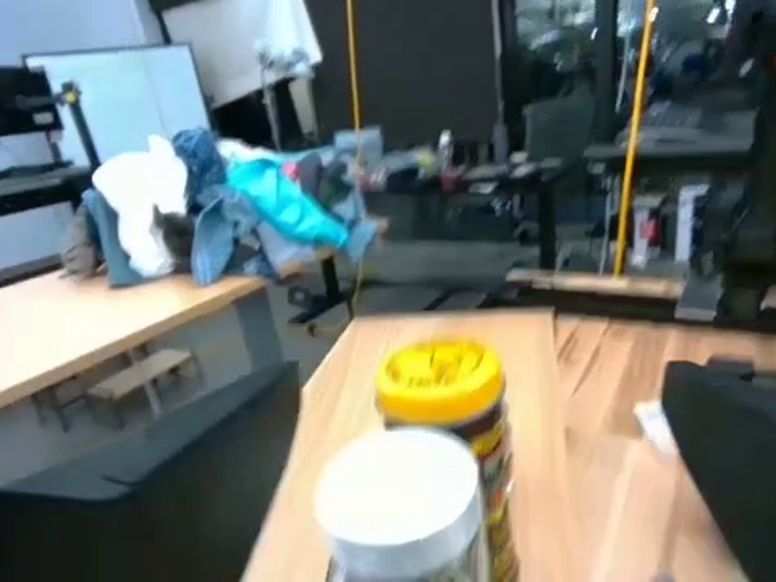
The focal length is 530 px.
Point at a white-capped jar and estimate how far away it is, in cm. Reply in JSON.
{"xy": [398, 501], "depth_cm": 13.9}
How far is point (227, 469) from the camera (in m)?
0.078
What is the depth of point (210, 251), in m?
1.336
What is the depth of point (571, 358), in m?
0.744
